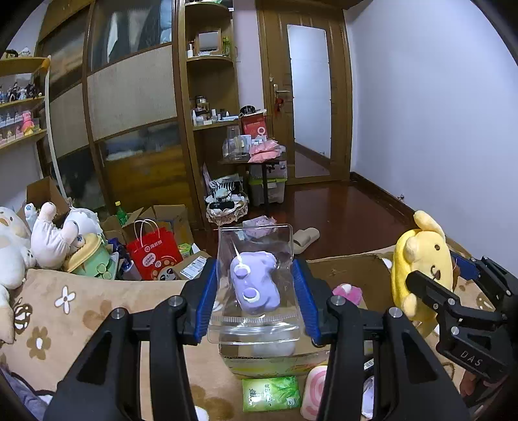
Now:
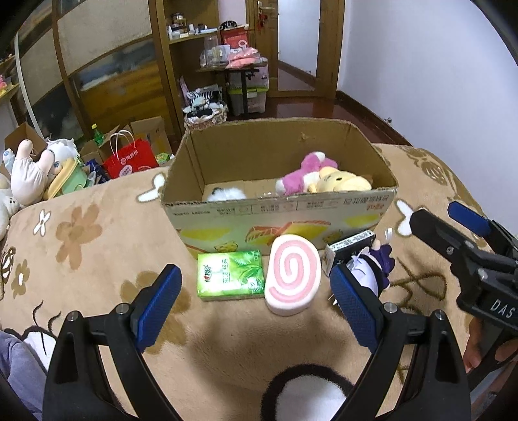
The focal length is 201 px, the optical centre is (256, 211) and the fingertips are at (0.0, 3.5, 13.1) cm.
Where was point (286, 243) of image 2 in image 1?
[320, 373]
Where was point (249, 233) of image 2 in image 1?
[290, 368]
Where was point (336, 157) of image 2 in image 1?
[360, 284]
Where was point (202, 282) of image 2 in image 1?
[248, 401]
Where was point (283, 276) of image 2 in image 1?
[317, 397]
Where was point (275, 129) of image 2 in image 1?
[310, 266]
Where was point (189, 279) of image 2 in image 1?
[232, 393]
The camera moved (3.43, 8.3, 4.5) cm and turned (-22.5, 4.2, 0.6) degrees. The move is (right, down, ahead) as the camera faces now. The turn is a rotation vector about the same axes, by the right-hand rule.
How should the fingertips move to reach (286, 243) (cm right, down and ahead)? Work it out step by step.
Same point in image 1: (320, 373)
Lens distortion: too large to triangulate
Depth by eye ~ 20.1 cm
Right of the camera = (x - centre x) * depth / focal length = (286 - 256) * 20.1 / 201 = 3.0 cm
Down from the camera = (y - centre y) * depth / focal length = (243 - 211) * 20.1 / 201 = 3.2 cm
From the fingertips = (right, down, depth) - fingertips = (3.0, 3.2, 20.1) - (0.0, 3.5, 13.1) = (3.0, -0.3, 7.0) cm
If I closed now, would that point be between the fingertips? no
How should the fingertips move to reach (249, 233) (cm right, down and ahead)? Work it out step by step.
Same point in image 1: (290, 368)
Lens distortion: too large to triangulate
Depth by eye ~ 20.5 cm
Right of the camera = (x - centre x) * depth / focal length = (249 - 256) * 20.5 / 201 = -0.7 cm
Down from the camera = (y - centre y) * depth / focal length = (233 - 211) * 20.5 / 201 = 2.2 cm
From the fingertips = (right, down, depth) - fingertips = (-0.7, 2.2, 20.5) - (0.0, 3.5, 13.1) = (-0.7, -1.3, 7.4) cm
If I closed now, would that point be between the fingertips? no
